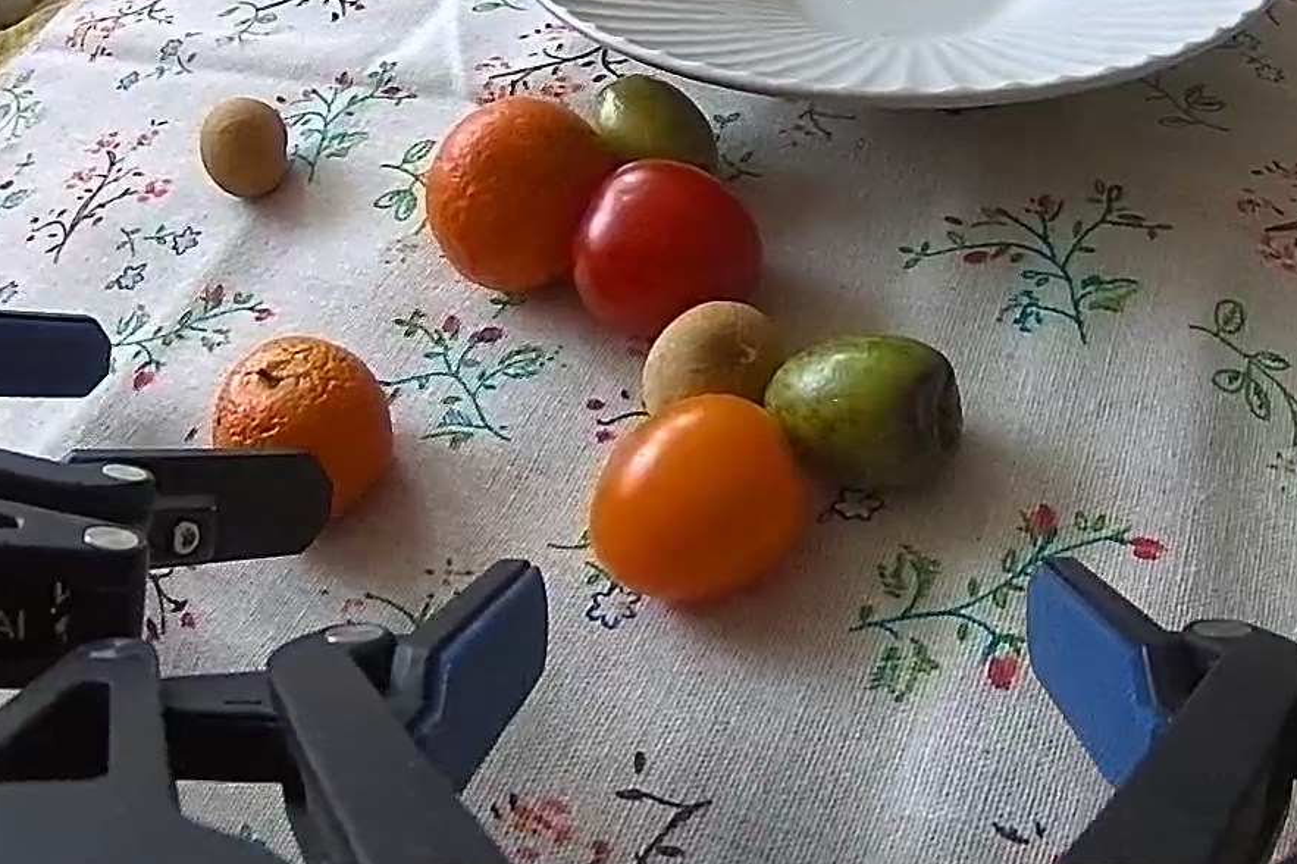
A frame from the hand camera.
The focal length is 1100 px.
From which side of the photo should a sideways-moving cover start so that the red tomato located at column 663, row 246 stays visible longer than the smooth orange fruit located at column 295, row 391, right or left?

Left.

If I want to set a napkin beside the smooth orange fruit located at column 295, row 391 on the side away from the red tomato located at column 663, row 246, which side of the smooth orange fruit located at column 295, row 391 is that in the image, right or left?

Left.

